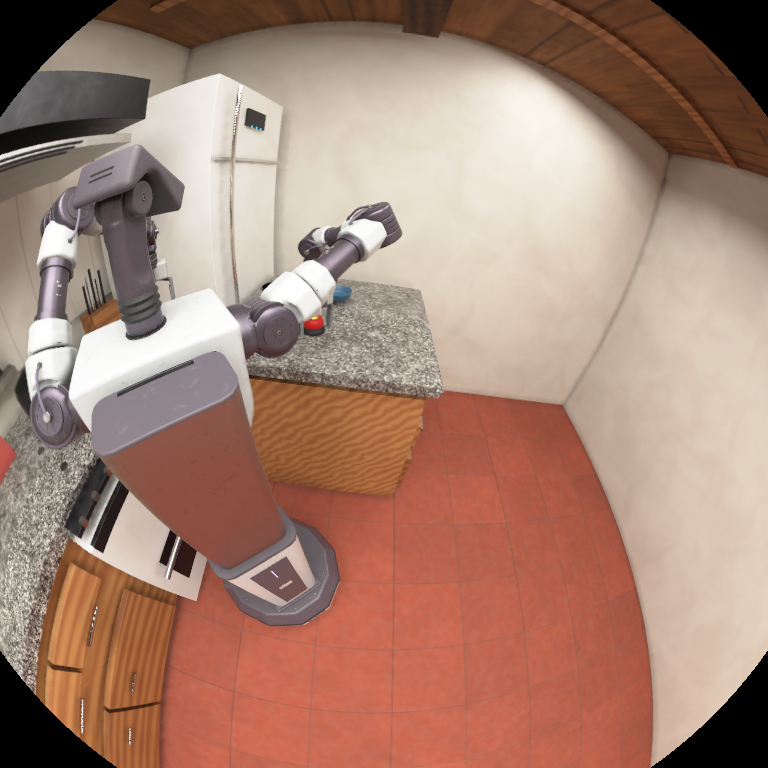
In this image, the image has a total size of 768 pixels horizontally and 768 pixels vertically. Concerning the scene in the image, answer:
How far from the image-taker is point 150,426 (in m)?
0.195

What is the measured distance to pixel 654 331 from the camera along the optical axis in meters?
1.389

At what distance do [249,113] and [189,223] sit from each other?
0.577 m

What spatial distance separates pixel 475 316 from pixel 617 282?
1.324 metres

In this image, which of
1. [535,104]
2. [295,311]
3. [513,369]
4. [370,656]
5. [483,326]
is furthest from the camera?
[513,369]

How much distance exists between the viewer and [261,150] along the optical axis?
990 millimetres

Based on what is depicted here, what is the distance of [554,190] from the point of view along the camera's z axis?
1298mm

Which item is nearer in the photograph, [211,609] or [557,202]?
[211,609]

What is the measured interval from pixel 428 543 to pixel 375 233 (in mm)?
1490

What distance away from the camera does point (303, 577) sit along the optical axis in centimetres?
73.2

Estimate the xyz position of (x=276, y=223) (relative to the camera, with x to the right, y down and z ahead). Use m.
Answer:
(-0.698, -1.042, 1.533)

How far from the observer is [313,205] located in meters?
1.471

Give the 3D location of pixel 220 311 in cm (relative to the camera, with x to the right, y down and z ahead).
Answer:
(-23.2, -10.3, 34.5)

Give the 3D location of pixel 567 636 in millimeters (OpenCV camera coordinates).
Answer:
(1053, 1448, 894)

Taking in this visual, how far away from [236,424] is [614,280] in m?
2.601

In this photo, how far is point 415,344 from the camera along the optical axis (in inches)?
46.80

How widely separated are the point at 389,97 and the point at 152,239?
150.9cm

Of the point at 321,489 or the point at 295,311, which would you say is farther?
the point at 321,489

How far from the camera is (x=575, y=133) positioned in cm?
99.3

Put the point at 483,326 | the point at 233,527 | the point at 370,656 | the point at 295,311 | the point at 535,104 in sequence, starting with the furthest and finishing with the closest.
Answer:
the point at 483,326 → the point at 535,104 → the point at 370,656 → the point at 295,311 → the point at 233,527

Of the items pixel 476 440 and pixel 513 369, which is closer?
pixel 476 440

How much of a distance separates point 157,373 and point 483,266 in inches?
74.54

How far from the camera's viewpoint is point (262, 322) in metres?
0.424
